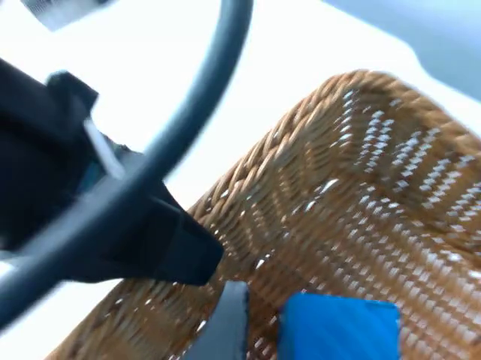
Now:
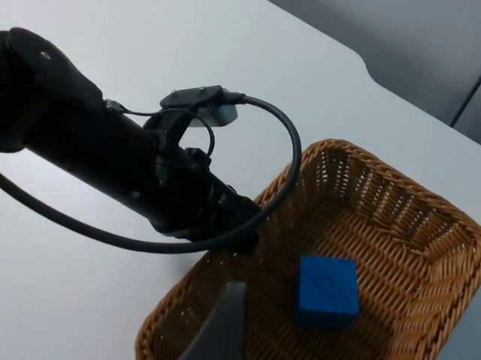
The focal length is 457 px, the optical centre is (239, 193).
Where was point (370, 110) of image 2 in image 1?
hidden
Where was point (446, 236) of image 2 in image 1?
out of view
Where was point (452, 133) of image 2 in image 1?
out of view
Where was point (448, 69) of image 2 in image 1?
out of view
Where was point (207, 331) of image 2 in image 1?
on the gripper
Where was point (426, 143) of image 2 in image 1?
out of view
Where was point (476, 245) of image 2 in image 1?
out of view
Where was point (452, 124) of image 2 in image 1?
out of view
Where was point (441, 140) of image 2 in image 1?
out of view
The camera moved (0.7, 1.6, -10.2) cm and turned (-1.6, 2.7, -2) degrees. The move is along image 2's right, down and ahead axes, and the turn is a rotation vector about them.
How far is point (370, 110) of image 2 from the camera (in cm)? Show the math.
Match in image 1: hidden, so can't triangulate
Estimated depth ≈ 57.5 cm
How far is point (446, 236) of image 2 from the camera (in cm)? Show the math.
Match in image 1: out of view, so can't triangulate
Estimated depth ≈ 43.6 cm
